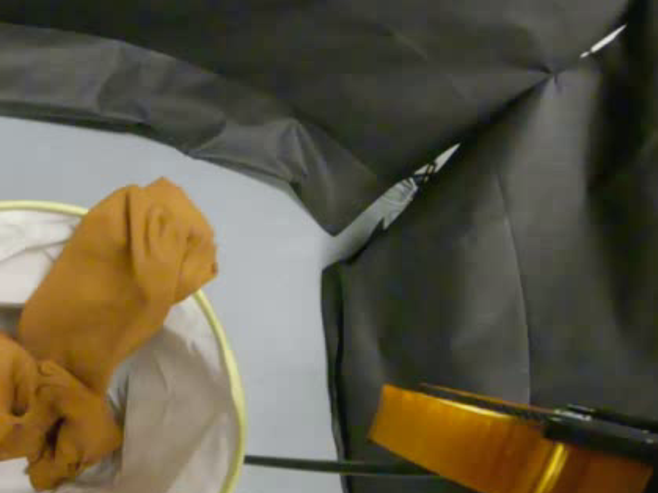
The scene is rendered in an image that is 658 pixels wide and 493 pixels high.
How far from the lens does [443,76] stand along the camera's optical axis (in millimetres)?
847

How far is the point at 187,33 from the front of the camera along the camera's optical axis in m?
0.76

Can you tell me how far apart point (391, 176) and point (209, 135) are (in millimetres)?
402

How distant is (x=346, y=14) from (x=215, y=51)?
24.1 cm

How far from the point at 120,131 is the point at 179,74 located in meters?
0.18

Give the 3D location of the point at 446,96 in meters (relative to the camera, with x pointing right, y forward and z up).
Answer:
(0.244, 0.884, 0.299)

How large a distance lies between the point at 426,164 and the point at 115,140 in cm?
62.9

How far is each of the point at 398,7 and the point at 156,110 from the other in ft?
1.60

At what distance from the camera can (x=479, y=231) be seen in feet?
2.81

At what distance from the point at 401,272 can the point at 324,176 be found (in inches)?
11.33

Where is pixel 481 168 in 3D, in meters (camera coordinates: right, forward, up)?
(0.295, 0.895, 0.157)

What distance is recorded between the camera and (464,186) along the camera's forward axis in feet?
3.00

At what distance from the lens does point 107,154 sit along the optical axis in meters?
0.85

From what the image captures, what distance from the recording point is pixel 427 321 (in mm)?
869

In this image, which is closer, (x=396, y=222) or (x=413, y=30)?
(x=413, y=30)

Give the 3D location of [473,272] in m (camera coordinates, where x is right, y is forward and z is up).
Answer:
(0.253, 0.839, -0.041)

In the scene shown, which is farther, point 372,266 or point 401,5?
point 372,266

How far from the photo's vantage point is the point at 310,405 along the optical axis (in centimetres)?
91.3

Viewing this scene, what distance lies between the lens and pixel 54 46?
70.1cm

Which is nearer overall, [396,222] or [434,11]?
[434,11]

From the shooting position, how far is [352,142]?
102.0 cm
